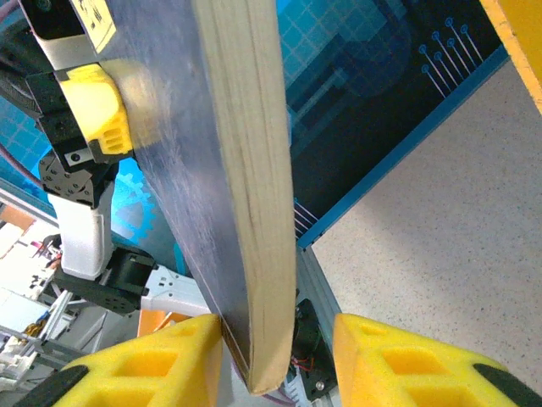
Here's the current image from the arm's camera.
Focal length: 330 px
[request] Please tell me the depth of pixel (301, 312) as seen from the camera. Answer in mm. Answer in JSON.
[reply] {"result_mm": 707}
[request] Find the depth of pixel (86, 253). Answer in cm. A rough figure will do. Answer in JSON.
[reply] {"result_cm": 45}
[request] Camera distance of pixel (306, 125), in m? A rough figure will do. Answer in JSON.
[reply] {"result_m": 0.76}
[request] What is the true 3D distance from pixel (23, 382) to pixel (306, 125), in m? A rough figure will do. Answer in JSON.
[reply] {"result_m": 3.35}
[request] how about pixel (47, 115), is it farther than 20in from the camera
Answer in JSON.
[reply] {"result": false}
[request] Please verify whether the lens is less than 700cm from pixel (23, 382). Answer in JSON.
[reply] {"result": true}
